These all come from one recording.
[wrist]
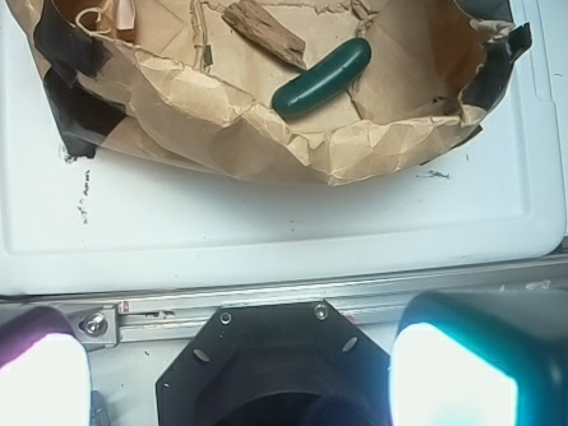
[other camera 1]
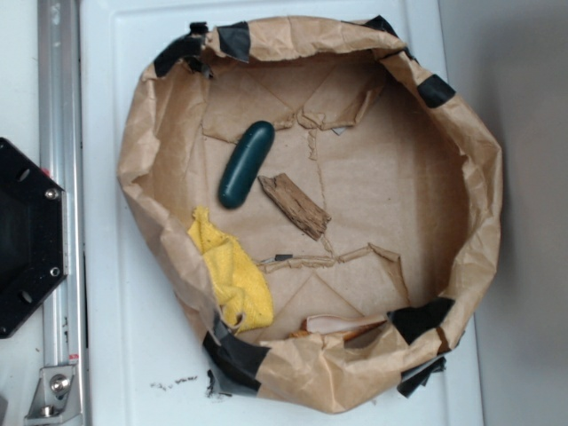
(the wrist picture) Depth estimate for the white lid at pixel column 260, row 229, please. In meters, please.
It's roughly 0.285 m from the lens.

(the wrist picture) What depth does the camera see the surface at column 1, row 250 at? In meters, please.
It's about 0.265 m away.

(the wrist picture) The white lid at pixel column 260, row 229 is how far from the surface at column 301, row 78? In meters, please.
Straight line: 0.103 m.

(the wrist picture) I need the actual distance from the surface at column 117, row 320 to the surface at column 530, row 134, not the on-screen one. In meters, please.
Around 0.312 m.

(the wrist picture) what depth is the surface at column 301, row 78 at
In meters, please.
Its depth is about 0.273 m.

